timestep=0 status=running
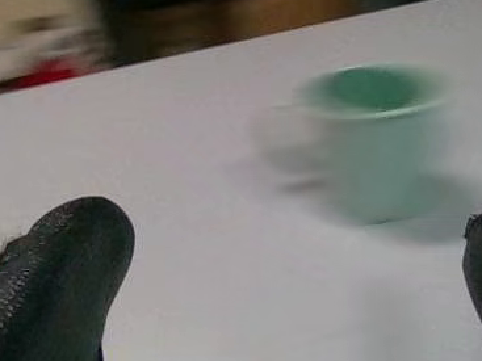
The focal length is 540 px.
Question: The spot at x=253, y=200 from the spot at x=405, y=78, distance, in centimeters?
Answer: 13.7

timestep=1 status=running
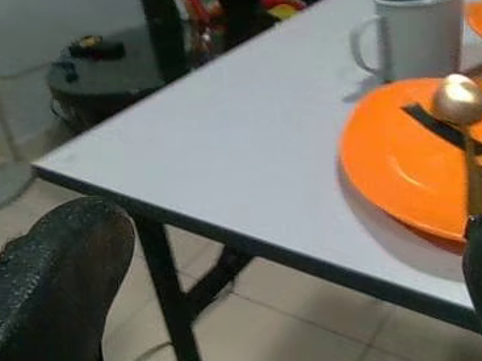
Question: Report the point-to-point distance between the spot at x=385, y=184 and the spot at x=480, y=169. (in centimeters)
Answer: 6.4

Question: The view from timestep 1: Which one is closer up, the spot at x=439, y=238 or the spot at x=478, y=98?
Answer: spot at x=439, y=238

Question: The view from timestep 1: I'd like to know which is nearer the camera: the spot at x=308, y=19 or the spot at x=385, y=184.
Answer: spot at x=385, y=184

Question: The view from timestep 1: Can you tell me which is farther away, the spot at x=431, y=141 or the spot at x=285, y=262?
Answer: spot at x=431, y=141

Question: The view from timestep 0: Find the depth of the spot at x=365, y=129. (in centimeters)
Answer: 32.0

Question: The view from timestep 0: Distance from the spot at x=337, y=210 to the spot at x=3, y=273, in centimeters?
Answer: 31.3

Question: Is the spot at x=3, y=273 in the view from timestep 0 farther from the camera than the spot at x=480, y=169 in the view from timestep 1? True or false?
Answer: false

